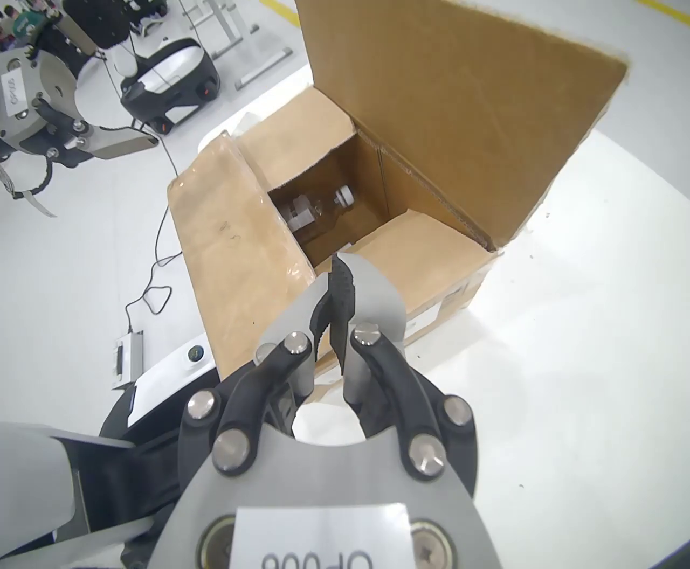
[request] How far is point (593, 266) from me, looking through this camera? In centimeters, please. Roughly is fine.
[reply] 29 cm
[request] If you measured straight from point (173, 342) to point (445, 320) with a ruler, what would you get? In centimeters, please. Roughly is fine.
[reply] 128 cm
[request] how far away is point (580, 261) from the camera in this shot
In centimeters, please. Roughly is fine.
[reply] 30 cm
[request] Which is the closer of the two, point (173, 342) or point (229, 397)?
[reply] point (229, 397)
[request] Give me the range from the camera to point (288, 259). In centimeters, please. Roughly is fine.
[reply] 23 cm
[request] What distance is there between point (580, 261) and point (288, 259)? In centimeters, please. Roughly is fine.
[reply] 35 cm
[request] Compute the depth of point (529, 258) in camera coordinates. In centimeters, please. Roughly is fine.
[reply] 32 cm
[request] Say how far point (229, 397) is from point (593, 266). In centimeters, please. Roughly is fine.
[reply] 41 cm
